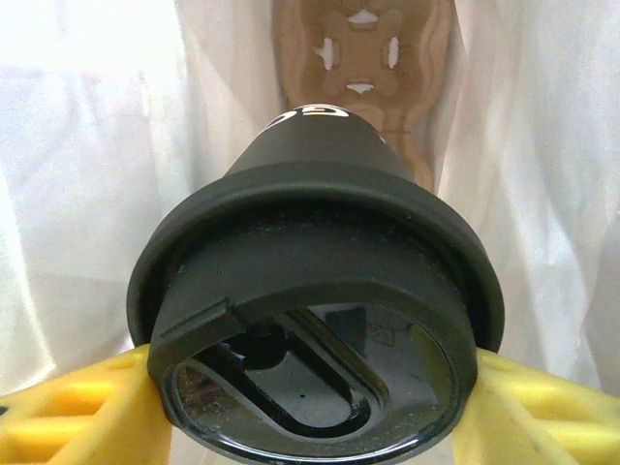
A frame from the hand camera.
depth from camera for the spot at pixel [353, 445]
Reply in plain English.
Its depth is about 91mm.

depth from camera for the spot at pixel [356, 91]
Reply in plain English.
Its depth is about 280mm.

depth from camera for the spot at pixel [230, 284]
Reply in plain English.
Its depth is about 68mm.

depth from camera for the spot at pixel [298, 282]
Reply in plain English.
Its depth is about 63mm.

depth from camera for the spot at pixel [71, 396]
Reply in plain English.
Its depth is about 72mm.

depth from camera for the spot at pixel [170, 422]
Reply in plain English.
Its depth is about 89mm.

